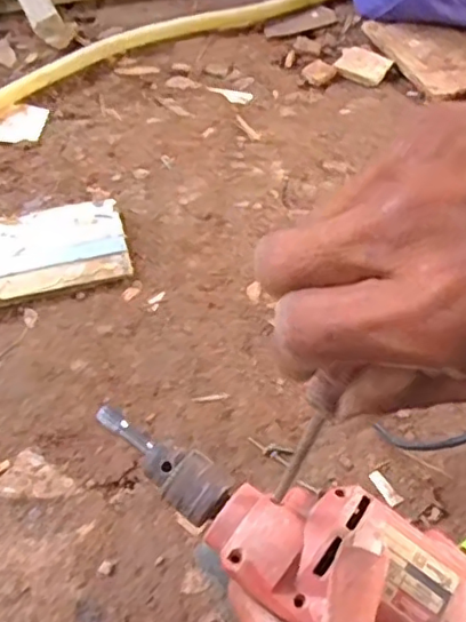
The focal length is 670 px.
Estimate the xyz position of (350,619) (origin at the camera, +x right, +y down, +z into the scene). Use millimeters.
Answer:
(52, 136, 297)

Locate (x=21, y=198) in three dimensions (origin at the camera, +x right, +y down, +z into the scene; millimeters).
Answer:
(-225, -120, 730)

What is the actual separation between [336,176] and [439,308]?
2.003 feet

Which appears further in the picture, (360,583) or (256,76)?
(256,76)

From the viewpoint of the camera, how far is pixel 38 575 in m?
0.517

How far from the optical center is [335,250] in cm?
17.5

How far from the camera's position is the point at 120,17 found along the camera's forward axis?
0.910 m

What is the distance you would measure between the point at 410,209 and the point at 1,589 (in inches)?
18.74

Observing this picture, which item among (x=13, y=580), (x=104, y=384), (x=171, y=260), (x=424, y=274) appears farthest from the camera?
(x=171, y=260)

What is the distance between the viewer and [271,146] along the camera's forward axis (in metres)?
0.762

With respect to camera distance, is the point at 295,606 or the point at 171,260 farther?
the point at 171,260

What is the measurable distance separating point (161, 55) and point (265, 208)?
0.288m

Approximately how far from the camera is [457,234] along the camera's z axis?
0.508 ft

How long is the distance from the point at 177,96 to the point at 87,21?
191mm

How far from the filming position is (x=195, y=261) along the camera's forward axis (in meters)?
0.671

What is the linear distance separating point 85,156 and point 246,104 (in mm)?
203

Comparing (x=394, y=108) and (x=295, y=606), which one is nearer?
(x=295, y=606)

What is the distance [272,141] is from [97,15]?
331 millimetres

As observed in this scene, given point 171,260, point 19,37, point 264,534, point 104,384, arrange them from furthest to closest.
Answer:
point 19,37 > point 171,260 > point 104,384 > point 264,534

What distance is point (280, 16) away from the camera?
91.5 centimetres

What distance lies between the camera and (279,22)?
909 mm

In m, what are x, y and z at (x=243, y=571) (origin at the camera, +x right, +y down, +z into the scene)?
(0.006, 0.131, 0.341)

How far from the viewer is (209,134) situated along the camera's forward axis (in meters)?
0.777
